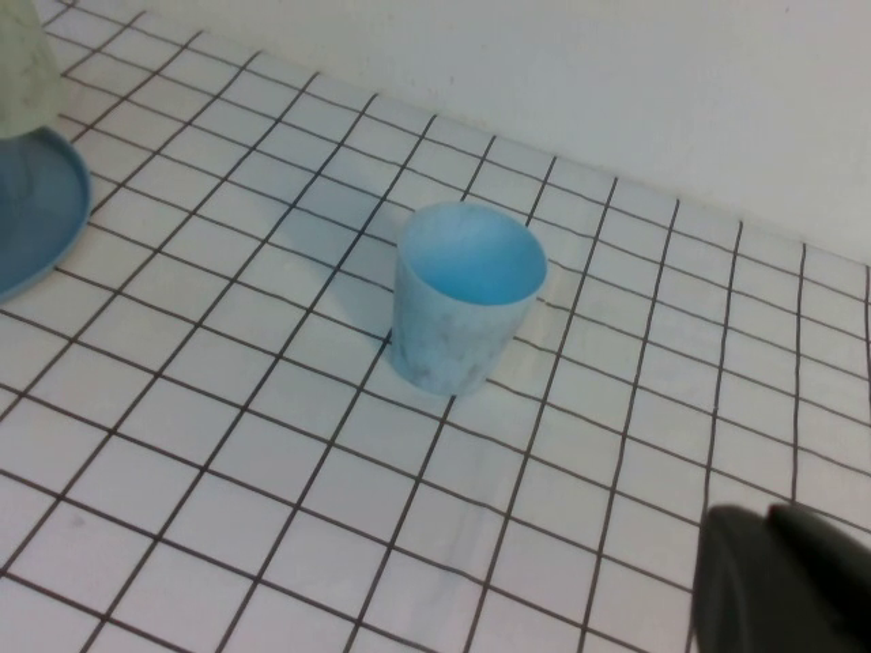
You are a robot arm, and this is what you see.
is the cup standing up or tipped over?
the cup is standing upright with its open end facing up.
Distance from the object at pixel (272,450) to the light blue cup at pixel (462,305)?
Approximately 4.7 inches.
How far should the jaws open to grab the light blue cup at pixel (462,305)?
About 2.6 inches across.
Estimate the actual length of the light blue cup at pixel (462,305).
around 4.1 inches
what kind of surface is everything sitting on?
it's a white surface with a grid of dark lines, like small tiles.
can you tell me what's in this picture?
a light blue cup on a white gridded surface by a white wall, with part of a blue round dish and a pale object at the left edge and a dark gripper part in the bottom right corner.
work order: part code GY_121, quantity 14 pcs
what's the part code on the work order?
GY_121
